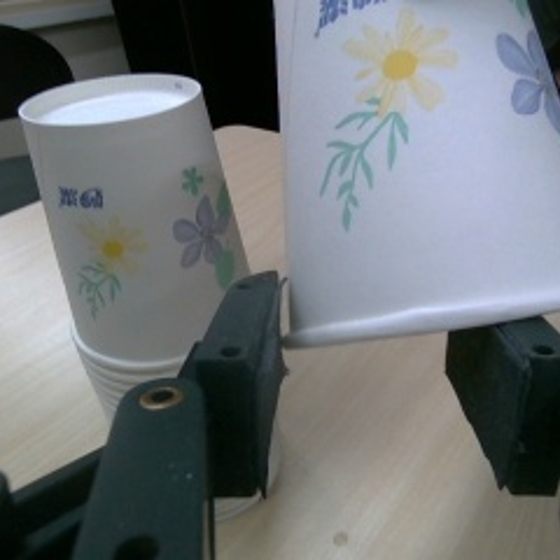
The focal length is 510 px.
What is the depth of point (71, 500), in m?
0.06
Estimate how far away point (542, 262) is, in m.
0.08
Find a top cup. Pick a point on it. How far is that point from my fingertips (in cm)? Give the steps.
Where the fingertips would meet: pixel (360, 313), depth ≈ 11.4 cm
Top cup: pixel (120, 134), depth ≈ 13.6 cm
Forward = object depth - fingertip depth = 13.6 - 11.4 = 2.2 cm
Right of the fingertips ≈ -6.3 cm
Down from the fingertips ≈ -4.7 cm
Total distance = √(forward² + right² + down²) = √(2.2² + (-6.3)² + (-4.7)²) = 8.2 cm
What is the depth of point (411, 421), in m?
0.27
